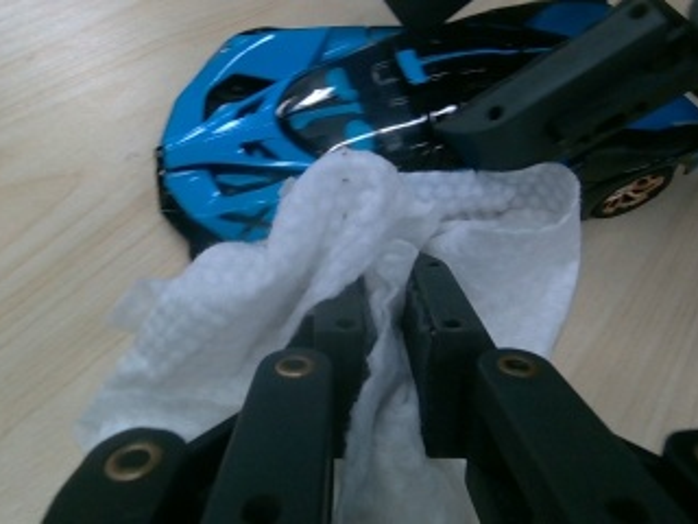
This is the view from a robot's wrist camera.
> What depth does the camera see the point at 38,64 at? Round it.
6 inches.
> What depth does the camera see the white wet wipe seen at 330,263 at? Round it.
3 inches.
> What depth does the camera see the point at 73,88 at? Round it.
5 inches.
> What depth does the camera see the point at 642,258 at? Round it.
5 inches.
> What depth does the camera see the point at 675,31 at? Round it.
3 inches.
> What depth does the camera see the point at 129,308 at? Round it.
4 inches.
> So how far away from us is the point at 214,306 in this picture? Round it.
3 inches.
